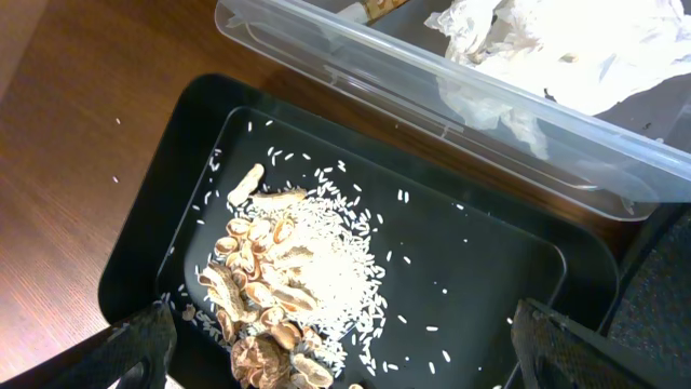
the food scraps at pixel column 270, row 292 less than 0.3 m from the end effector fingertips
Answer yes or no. yes
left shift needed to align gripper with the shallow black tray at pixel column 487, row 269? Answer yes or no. no
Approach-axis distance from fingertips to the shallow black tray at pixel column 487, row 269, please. 94 mm from the fingertips.
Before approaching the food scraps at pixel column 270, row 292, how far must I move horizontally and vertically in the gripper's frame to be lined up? It's 52 mm left and 92 mm down in the gripper's frame.
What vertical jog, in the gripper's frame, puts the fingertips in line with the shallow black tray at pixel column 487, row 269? Go 56 mm down.
